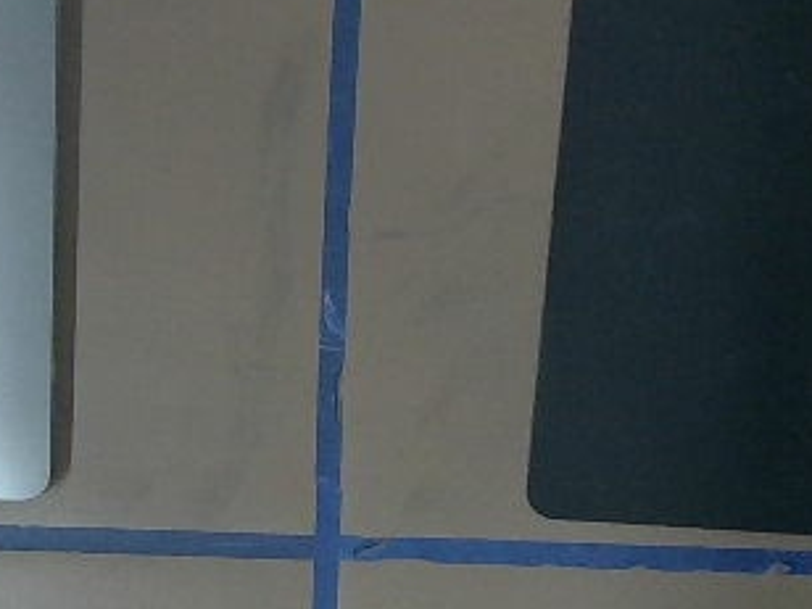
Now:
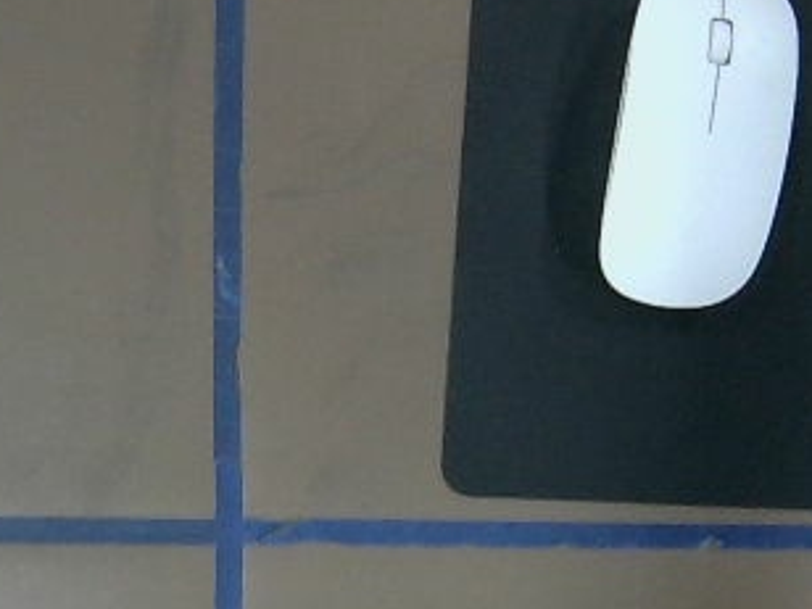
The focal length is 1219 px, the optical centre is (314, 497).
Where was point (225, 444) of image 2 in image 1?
[326, 465]
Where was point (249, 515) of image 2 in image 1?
[346, 532]
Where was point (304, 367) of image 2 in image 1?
[401, 396]
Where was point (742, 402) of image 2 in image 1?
[811, 435]
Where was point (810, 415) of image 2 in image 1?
out of view
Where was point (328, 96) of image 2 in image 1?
[430, 147]
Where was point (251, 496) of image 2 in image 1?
[349, 515]
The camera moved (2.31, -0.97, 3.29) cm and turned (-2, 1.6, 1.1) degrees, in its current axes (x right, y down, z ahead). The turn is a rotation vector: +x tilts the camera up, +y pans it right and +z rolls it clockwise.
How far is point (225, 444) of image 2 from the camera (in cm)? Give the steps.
Match in image 1: (326, 465)
Lens distortion: small
Corrected for the turn = (326, 465) rotated by (2, -1.6, -1.1) degrees = (291, 422)
Parallax in x = 291 - 225 = 66 px
Pixels from centre = 291 - 314 = -23 px
Depth = (focal length × move right - pixels from centre × move ahead) / parallax = (1219 × 2.31 - (-23) × 3.29) / 66 = (2815.89 - (-75.67)) / 66 = 2891.56 / 66 = 43.8 cm
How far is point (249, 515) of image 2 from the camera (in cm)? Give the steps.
Match in image 1: (346, 532)
Lens distortion: small
Corrected for the turn = (346, 532) rotated by (2, -1.6, -1.1) degrees = (312, 489)
Parallax in x = 312 - 249 = 63 px
Pixels from centre = 312 - 314 = -2 px
Depth = (focal length × move right - pixels from centre × move ahead) / parallax = (1219 × 2.31 - (-2) × 3.29) / 63 = (2815.89 - (-6.58)) / 63 = 2822.47 / 63 = 44.8 cm
